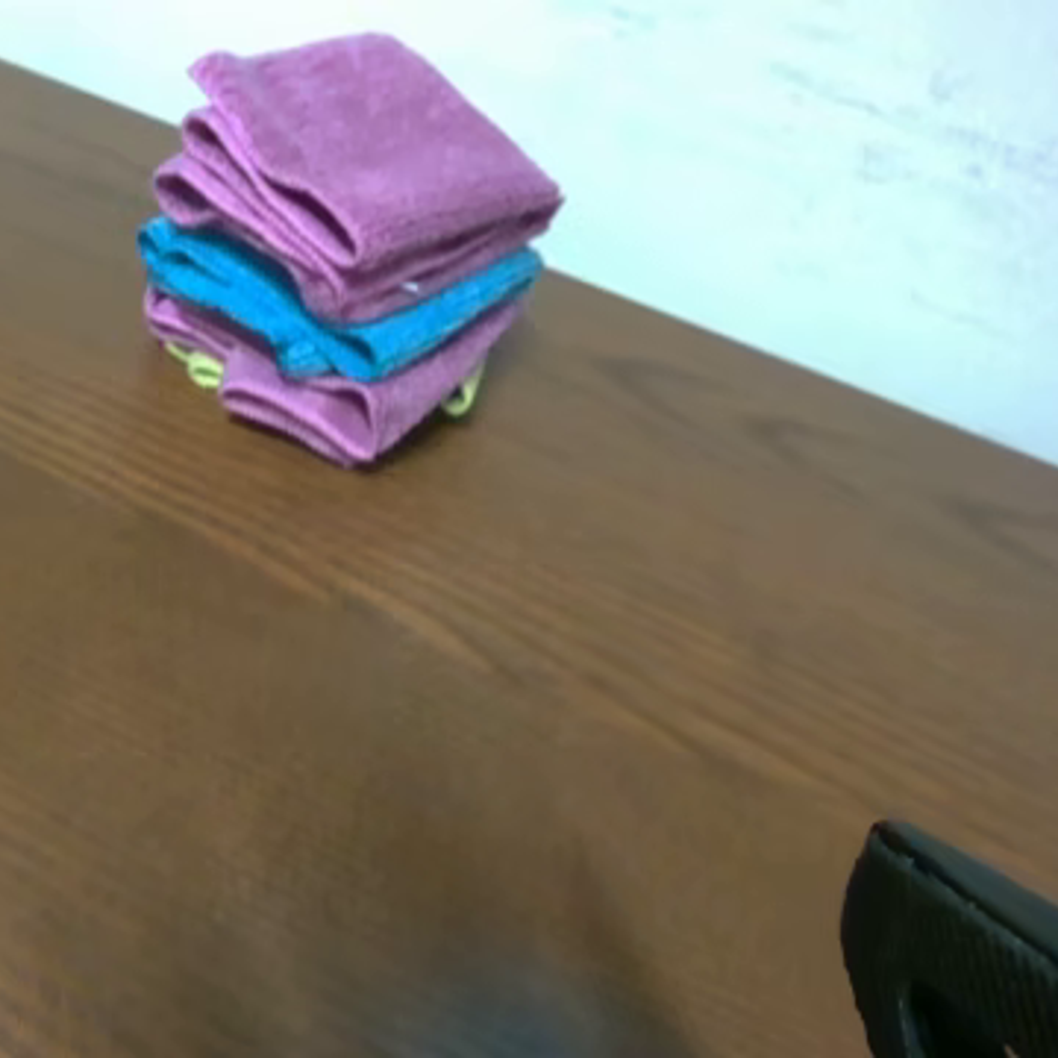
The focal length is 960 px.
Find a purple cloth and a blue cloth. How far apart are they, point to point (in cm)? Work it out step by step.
Purple cloth: at (345, 163), depth ≈ 35.2 cm
Blue cloth: at (207, 268), depth ≈ 36.4 cm
Difference across the image ≈ 6.4 cm
Depth difference = 36.4 - 35.2 = 1.2 cm
Distance = sqrt(difference across the image^2 + depth difference^2) = sqrt(6.4^2 + 1.2^2) = 6.5 cm
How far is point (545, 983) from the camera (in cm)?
25.0
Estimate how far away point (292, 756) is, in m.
0.285
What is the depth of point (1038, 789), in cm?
35.2
